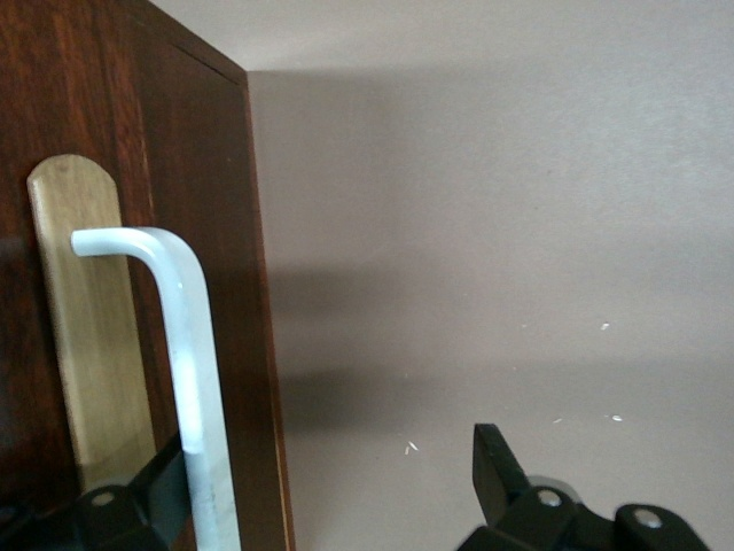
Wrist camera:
Is the white handle positioned to the left or right of the gripper in this frame?
Answer: left
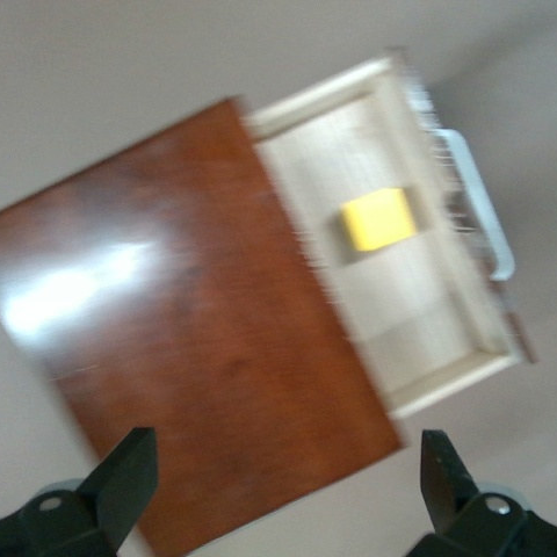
Is the yellow block positioned to the left or right of the gripper in this frame?
Answer: right
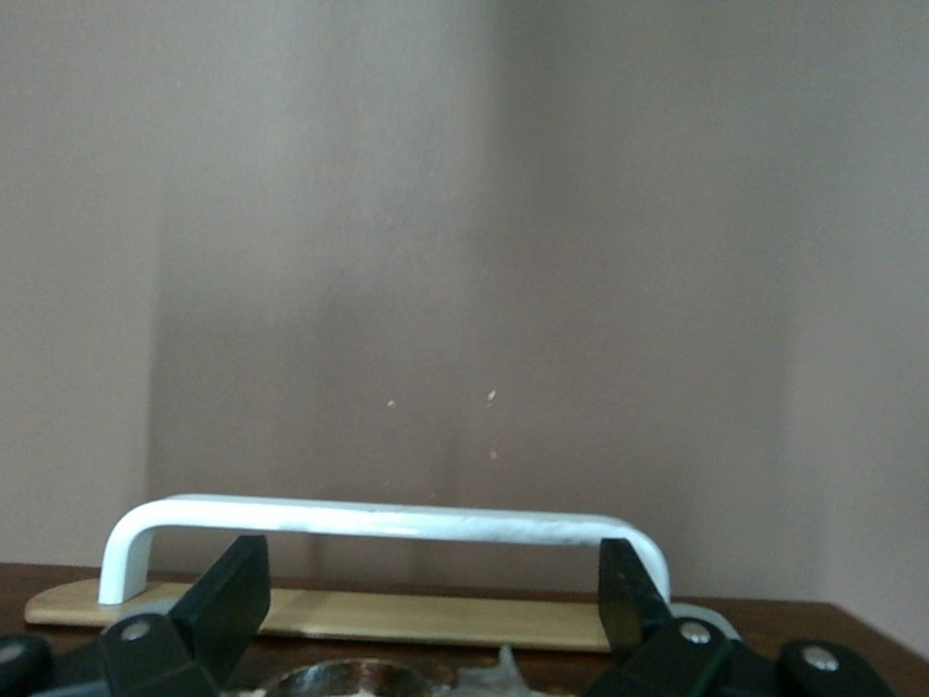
Is the white handle positioned to the left or right of the gripper in this frame?
Answer: left
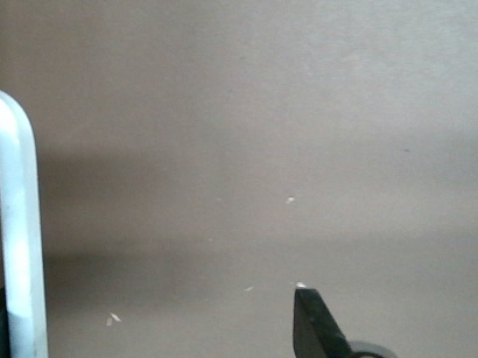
Is the white bar handle positioned to the left or right of the gripper in this frame?
Answer: left
